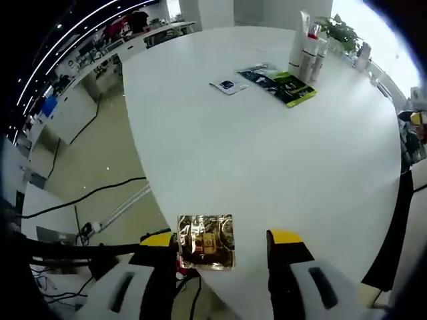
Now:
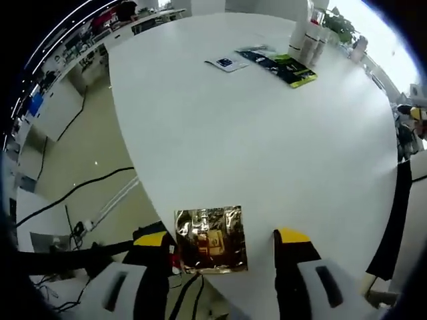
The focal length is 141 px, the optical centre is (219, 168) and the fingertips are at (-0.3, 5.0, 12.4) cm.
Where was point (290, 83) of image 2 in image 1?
[287, 102]
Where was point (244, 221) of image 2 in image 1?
[234, 226]
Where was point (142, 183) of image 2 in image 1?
[152, 191]
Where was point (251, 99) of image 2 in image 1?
[249, 120]
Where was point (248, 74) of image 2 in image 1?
[248, 95]
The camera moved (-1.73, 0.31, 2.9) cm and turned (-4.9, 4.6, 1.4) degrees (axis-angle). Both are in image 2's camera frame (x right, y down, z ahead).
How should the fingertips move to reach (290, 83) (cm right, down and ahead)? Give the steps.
In image 1: (287, 102)
Lens distortion: too large to triangulate
Depth ≈ 18.4 cm
Right of the camera ≈ 12.0 cm
Down from the camera ≈ -14.5 cm
From the fingertips = (right, down, depth) − fingertips = (12.0, -14.5, 18.4) − (-0.3, 5.0, 12.4) = (12.3, -19.5, 6.0) cm
Would closing now pinch that exact spot? no
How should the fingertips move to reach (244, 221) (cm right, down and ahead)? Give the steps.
In image 1: (234, 226)
Lens distortion: small
Without the rotation = (234, 226) rotated by (4.9, -4.6, -1.4) degrees = (224, 212)
Parallax in x = 224 − 244 = -20 px
Pixels from centre = 224 − 219 = 5 px
Depth = (focal length × move right − pixels from centre × move ahead) / parallax = (141 × (-1.73) − 5 × 2.9) / (-20) = (-243.93 − 14.5) / (-20) = -258.43 / (-20) = 12.9 cm
Right of the camera ≈ 2.4 cm
Down from the camera ≈ 5.1 cm
From the fingertips = (right, down, depth) − fingertips = (2.4, 5.1, 12.9) − (-0.3, 5.0, 12.4) = (2.7, 0.1, 0.5) cm
Would closing now pinch that exact spot? maybe
